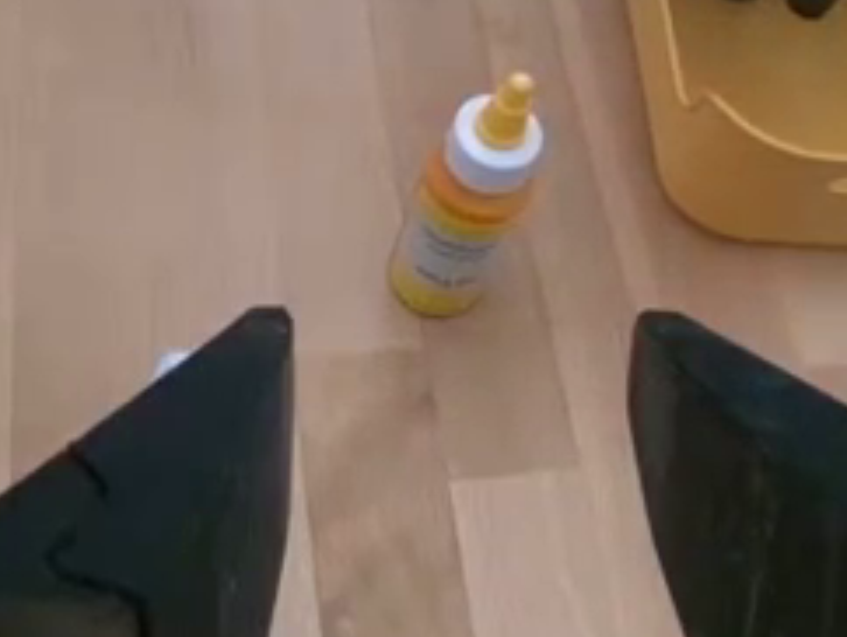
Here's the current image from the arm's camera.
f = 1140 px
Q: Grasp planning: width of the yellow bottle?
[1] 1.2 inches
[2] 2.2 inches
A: 1
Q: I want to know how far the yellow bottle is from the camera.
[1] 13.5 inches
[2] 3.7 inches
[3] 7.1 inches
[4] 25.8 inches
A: 1
